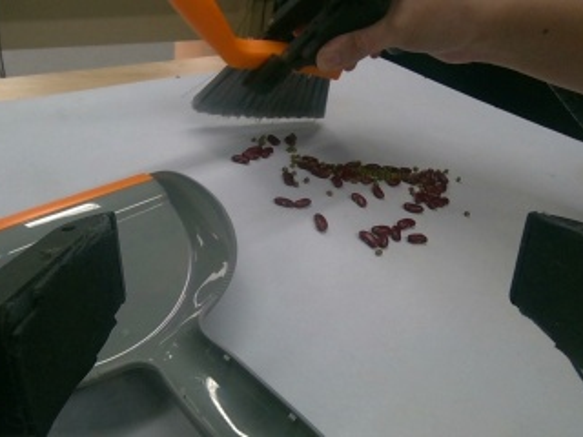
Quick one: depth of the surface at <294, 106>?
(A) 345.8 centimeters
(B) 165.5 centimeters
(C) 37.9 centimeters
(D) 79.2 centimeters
C
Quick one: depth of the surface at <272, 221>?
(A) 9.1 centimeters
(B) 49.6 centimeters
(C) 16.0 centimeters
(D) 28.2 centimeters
D
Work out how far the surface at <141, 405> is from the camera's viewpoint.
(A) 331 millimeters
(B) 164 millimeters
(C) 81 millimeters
B
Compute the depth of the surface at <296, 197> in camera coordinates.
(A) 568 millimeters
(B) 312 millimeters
B
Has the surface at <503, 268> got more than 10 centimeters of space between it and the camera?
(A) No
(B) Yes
B
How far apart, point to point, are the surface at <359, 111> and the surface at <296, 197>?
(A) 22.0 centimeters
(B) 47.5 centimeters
A
